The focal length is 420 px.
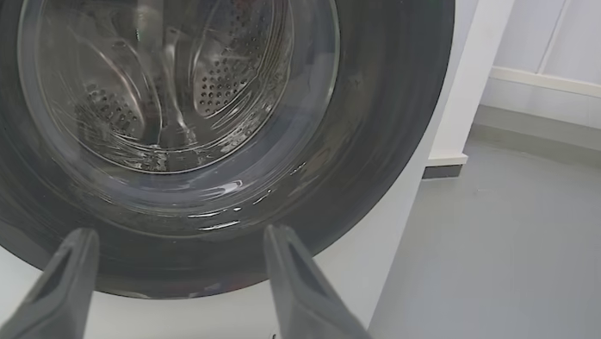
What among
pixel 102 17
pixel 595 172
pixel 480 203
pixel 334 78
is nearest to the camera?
pixel 102 17

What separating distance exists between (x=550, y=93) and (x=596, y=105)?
5.97 inches

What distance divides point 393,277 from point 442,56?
2.004 ft

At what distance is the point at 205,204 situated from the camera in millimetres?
473

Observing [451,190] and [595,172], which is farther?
[595,172]

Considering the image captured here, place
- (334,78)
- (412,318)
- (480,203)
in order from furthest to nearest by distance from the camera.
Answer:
(480,203) → (412,318) → (334,78)

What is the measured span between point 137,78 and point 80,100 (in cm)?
6.3

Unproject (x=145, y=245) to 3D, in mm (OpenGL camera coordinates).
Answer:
(-165, -82, -430)

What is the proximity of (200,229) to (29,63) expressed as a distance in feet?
0.780

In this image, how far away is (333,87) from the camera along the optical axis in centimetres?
44.6

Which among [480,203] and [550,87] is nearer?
[480,203]

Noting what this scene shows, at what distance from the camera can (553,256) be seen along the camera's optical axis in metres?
1.102

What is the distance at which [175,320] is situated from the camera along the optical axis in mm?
529

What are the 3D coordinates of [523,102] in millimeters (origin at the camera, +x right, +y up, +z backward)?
(855, 256, -1908)

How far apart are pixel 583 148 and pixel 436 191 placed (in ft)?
2.271

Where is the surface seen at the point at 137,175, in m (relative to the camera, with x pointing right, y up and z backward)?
(-0.183, -0.006, -0.454)

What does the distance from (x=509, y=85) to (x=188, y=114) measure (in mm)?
1736

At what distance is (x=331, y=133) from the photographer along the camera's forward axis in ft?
1.512

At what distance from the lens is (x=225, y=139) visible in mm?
485

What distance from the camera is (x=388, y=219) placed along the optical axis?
58.2 cm

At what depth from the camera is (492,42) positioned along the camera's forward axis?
127.6cm

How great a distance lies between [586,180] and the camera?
5.015 ft
